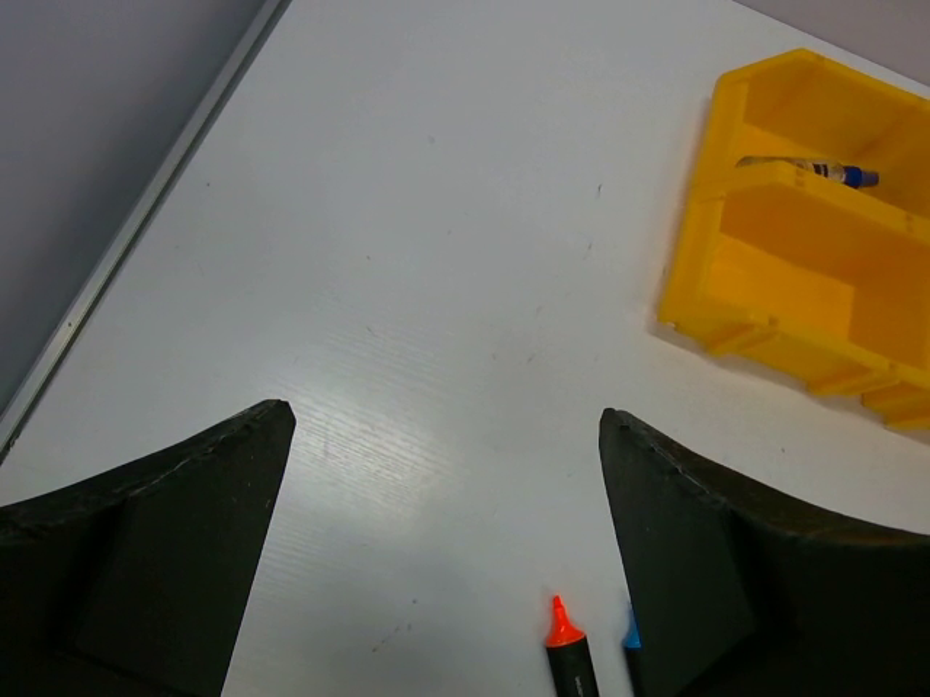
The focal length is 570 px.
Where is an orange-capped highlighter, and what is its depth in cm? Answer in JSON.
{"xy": [567, 645], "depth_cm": 35.4}
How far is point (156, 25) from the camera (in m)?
0.401
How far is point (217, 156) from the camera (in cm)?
42.3
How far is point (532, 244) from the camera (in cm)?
44.2
